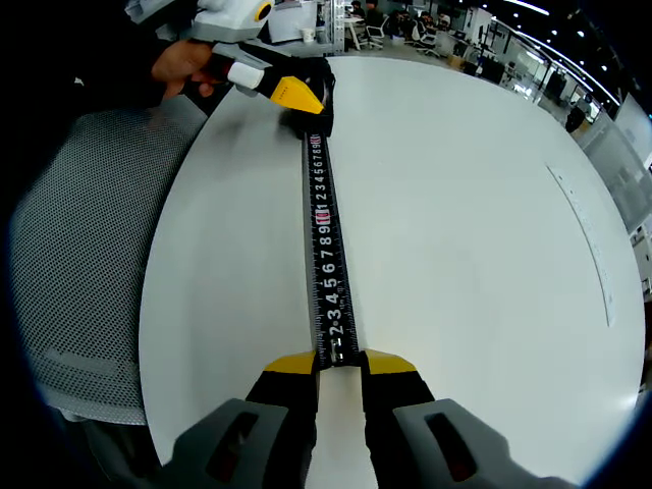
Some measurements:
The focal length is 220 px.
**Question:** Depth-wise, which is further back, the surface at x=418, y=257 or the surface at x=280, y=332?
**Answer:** The surface at x=418, y=257.

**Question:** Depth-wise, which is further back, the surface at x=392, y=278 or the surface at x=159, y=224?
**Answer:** The surface at x=159, y=224.

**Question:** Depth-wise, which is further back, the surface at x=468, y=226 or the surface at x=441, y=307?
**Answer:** The surface at x=468, y=226.

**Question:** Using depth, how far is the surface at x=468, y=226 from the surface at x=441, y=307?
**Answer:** Approximately 8.1 centimetres.

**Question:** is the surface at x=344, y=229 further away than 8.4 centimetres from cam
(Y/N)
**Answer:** Y.

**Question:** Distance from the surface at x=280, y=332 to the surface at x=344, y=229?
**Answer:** Approximately 9.0 centimetres.

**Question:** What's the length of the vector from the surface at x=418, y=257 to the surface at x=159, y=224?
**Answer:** Approximately 25.6 centimetres.

